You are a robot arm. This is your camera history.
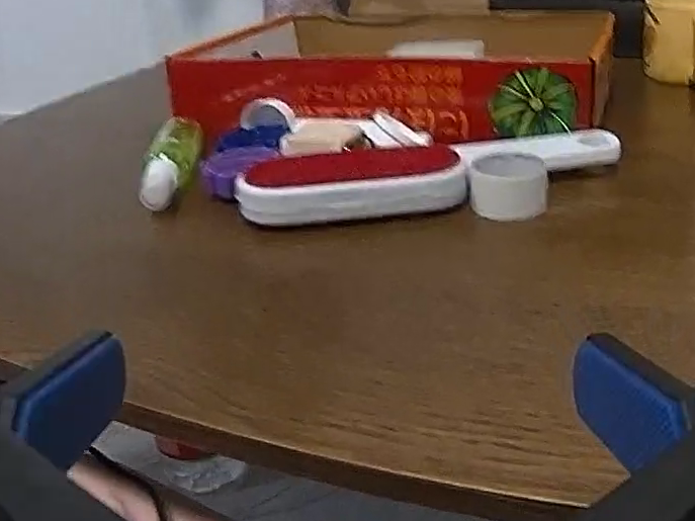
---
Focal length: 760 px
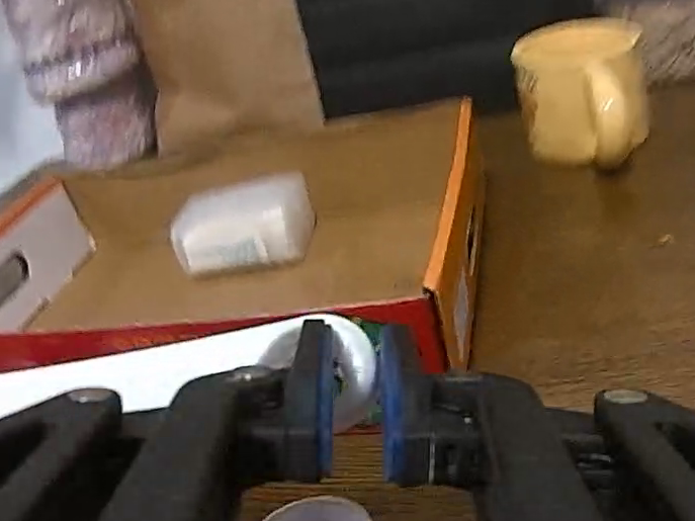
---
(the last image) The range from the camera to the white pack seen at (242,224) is 47.7 cm.
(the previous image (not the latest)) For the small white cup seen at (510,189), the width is 4.5 cm.
